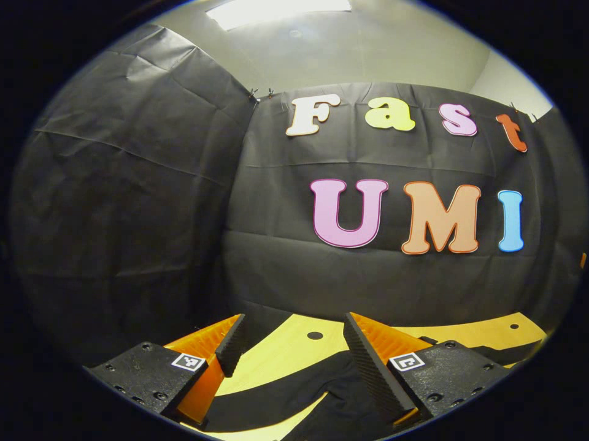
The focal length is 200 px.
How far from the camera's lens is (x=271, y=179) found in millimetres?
880

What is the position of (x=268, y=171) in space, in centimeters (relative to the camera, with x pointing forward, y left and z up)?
(89.9, 12.5, 26.9)

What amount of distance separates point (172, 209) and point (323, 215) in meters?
0.56

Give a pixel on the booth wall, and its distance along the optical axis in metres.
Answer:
(371, 287), 0.632 metres

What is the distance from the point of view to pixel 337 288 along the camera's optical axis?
2.213 feet

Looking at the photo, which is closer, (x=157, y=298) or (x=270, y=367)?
(x=270, y=367)

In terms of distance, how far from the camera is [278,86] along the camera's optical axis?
1.10 m

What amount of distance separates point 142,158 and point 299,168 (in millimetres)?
630

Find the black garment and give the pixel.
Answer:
(298,392)

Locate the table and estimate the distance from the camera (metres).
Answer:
(280, 358), 0.388 metres

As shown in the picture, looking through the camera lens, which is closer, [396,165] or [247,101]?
[396,165]

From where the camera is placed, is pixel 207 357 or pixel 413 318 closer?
pixel 207 357

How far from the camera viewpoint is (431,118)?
2.019ft

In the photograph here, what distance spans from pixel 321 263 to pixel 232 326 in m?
0.62

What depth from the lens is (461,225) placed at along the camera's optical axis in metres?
0.53

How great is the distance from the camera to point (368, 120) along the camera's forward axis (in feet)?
2.43

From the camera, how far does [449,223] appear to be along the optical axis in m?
0.55

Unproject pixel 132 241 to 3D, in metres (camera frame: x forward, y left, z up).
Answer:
(0.418, 0.475, -0.068)

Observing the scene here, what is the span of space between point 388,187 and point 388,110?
1.535ft

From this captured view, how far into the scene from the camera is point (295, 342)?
0.48 metres
